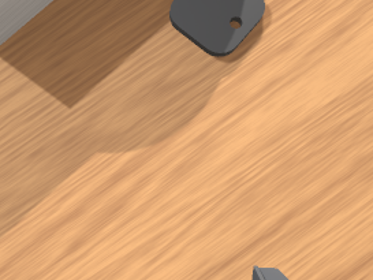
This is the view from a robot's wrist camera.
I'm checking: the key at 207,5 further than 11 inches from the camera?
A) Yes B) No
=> B
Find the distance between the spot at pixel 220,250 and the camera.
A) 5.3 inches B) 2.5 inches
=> A
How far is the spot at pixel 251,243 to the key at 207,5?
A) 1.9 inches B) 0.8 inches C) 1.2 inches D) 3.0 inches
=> D
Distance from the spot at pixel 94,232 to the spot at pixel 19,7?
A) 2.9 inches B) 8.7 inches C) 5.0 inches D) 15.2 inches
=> A
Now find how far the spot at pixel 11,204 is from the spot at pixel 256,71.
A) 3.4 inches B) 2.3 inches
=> A
